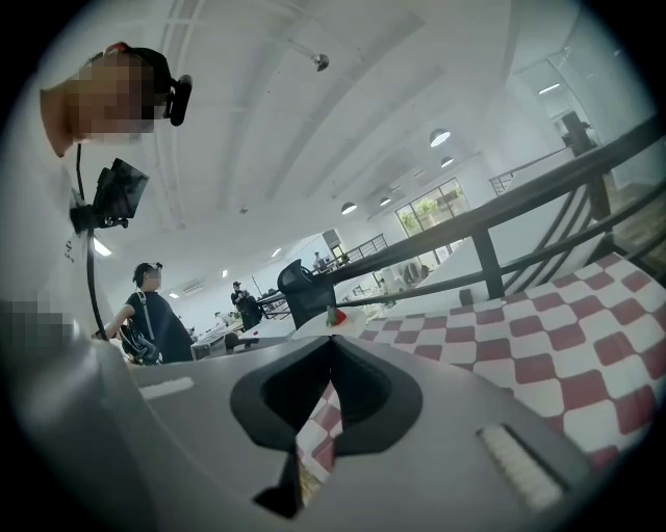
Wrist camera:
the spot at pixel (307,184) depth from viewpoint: 468.6 centimetres
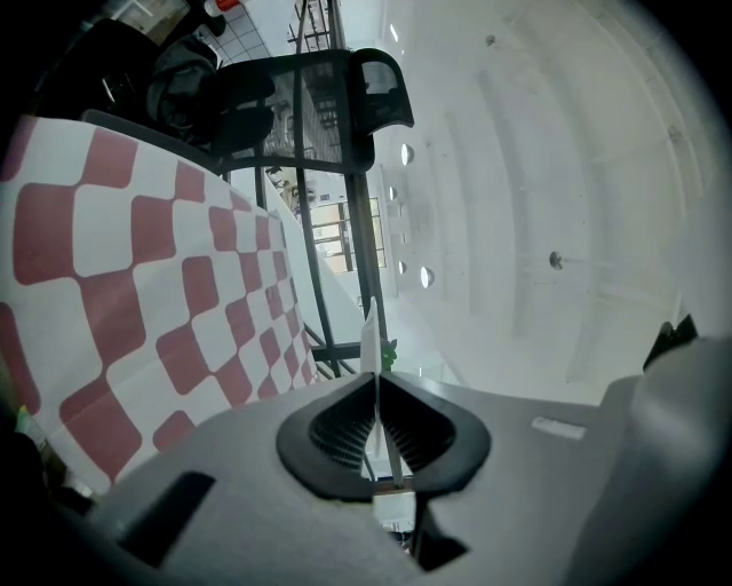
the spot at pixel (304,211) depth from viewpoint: 62.4 centimetres
